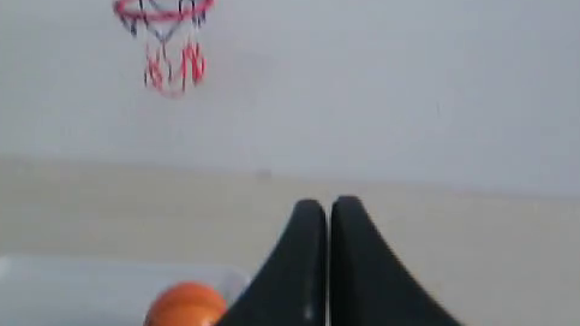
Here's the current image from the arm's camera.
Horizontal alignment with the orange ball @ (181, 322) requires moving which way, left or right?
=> left
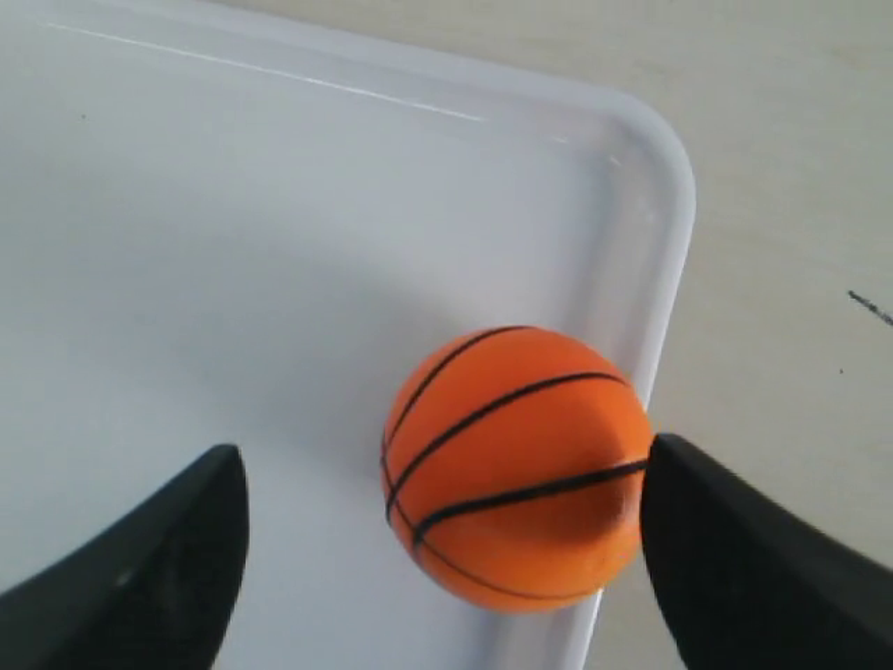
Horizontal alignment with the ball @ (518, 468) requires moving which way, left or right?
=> right
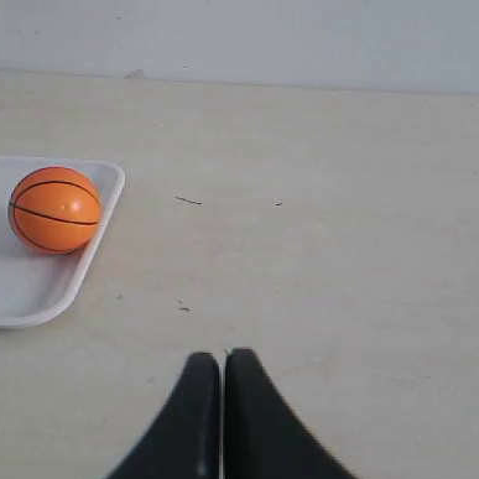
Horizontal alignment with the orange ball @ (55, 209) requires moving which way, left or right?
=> left
